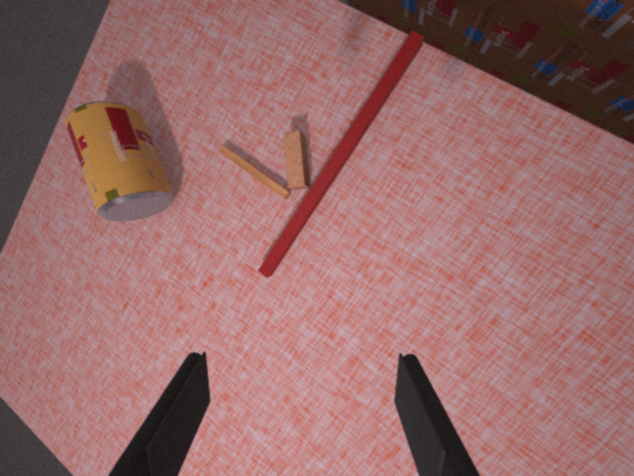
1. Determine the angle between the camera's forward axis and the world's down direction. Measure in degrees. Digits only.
14
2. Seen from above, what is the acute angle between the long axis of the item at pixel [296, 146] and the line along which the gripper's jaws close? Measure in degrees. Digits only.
84
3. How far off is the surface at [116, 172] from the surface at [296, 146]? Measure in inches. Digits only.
7
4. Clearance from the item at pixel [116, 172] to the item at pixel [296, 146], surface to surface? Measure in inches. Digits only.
5
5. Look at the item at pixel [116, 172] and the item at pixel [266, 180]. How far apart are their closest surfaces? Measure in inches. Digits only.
3
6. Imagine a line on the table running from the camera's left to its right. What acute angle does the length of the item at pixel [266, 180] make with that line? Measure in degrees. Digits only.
35
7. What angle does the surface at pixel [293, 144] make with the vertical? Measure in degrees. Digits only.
90
